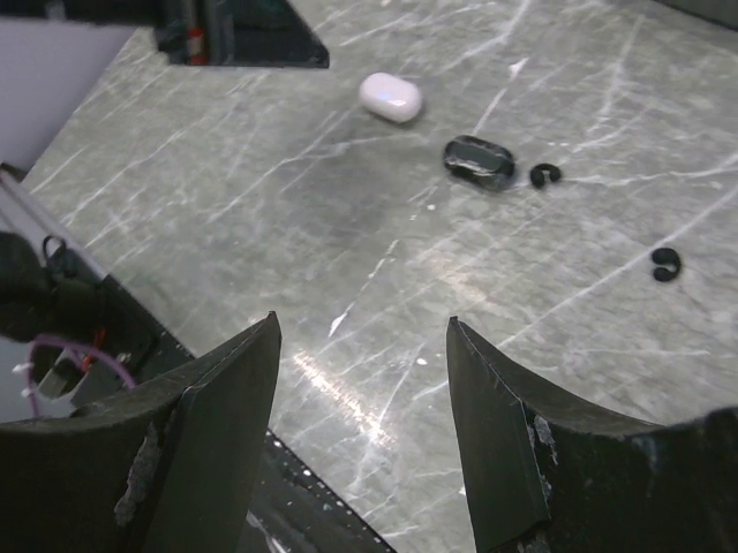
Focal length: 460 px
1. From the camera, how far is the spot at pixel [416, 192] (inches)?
About 17 inches.
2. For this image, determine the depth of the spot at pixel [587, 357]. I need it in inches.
About 14 inches.
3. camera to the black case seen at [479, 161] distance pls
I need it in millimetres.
About 396 millimetres.
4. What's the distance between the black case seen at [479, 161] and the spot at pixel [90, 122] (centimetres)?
About 53 centimetres.
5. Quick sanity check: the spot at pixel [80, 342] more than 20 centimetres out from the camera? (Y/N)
Y.
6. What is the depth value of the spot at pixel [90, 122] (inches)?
About 24 inches.
